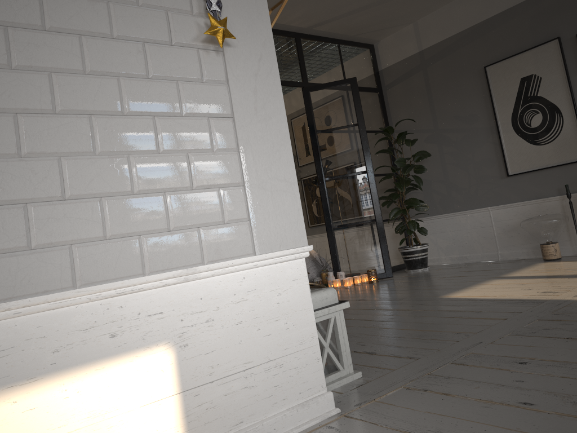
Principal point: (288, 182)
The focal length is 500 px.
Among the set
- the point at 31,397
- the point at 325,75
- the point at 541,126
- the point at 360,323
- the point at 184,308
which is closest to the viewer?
the point at 31,397

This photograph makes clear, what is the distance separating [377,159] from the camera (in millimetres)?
6376

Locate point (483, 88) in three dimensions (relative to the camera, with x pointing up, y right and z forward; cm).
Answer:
(104, 217, 555)

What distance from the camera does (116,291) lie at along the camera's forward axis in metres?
1.38

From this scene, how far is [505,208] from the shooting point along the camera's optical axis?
213 inches

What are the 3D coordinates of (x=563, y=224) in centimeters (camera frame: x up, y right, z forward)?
(-40, 258, 469)

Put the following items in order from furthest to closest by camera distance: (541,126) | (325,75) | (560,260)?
(325,75) → (541,126) → (560,260)

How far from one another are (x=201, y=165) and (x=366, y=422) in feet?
3.28

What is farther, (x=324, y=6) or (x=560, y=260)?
(x=324, y=6)

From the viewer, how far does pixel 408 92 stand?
6.35m

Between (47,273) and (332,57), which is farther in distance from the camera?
(332,57)

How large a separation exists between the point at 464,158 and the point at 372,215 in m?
1.29

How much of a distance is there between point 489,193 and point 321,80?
2.34m

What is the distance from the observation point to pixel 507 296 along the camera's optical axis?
3.38 m

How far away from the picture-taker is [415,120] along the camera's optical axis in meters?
6.29

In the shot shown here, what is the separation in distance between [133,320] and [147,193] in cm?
37

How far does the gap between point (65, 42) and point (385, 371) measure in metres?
1.77

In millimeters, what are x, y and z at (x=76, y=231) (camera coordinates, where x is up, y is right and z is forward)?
(-132, -568, 1339)

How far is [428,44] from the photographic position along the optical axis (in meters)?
6.07

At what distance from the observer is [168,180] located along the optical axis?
5.01 feet

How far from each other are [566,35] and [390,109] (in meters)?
2.26

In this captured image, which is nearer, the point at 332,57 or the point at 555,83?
the point at 555,83

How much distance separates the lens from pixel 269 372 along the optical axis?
1.64 meters
